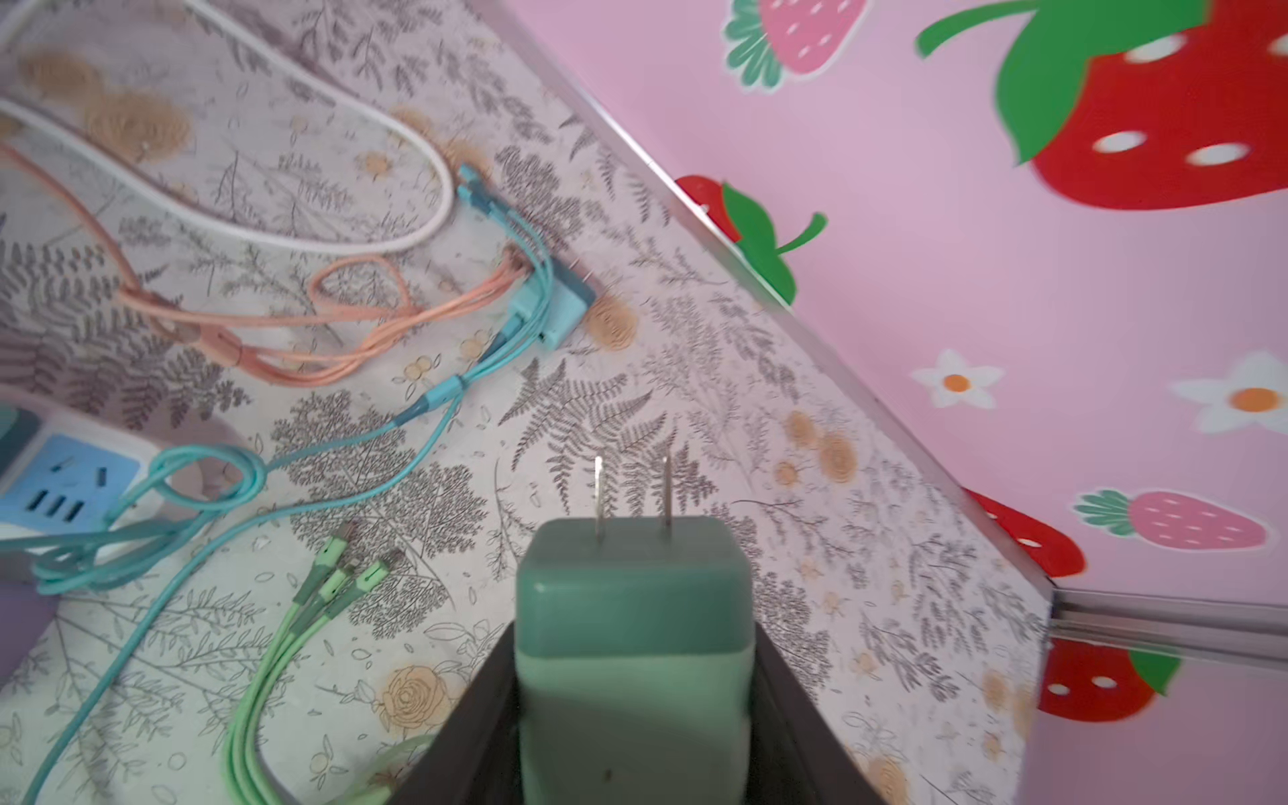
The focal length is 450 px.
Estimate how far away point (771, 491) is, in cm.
34.6
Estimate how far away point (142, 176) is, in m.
0.25
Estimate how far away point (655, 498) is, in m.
0.31
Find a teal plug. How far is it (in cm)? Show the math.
Pixel: (632, 622)
Opposite edges: (515, 652), (753, 652)
Size in the image = 753 − 515 = 238 px
True size ≈ 4.0 cm
Distance from the camera = focal length × true size ÷ size in the image = 450 × 4.0 ÷ 238 = 7.6 cm
